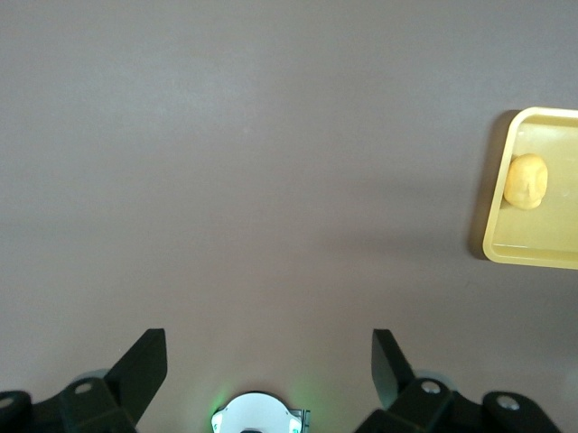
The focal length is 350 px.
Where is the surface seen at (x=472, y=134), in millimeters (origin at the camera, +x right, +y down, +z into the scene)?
(302, -143, 580)

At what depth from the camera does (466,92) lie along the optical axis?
0.56 meters

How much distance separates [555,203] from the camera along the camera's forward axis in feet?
1.98

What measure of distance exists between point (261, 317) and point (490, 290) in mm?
431

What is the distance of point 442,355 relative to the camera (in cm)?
67.6

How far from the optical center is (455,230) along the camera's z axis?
0.62 meters

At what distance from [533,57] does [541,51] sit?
0.01 m

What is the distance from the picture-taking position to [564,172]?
0.59m

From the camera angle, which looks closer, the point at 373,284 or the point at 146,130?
the point at 146,130

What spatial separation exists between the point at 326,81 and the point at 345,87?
0.107 feet

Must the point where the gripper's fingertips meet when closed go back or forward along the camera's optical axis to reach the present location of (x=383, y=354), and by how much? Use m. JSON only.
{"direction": "back", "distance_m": 0.035}

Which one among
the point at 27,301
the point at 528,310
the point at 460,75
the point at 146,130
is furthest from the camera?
the point at 27,301

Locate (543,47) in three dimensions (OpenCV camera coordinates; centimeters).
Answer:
(39.4, -27.1, 54.4)

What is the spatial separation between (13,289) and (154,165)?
39.2 cm

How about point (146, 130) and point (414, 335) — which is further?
point (414, 335)

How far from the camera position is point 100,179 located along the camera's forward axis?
626 mm

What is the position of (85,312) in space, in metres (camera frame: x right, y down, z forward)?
(-0.410, 0.184, 0.690)

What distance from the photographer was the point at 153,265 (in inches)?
25.98

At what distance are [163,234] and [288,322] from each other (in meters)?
0.29

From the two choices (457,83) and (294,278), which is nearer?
(457,83)

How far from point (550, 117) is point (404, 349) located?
0.48m

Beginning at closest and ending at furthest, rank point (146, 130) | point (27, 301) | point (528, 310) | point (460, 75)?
point (460, 75) < point (146, 130) < point (528, 310) < point (27, 301)

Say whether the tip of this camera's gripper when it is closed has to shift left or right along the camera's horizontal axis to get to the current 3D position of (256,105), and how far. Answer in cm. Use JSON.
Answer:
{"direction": "left", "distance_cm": 4.9}

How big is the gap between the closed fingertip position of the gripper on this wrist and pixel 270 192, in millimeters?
467

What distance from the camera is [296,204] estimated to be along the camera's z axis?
62.0 cm

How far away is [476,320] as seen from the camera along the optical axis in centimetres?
65.7

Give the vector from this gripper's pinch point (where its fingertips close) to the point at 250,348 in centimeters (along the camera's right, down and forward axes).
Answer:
(-7.1, 19.2, 52.7)
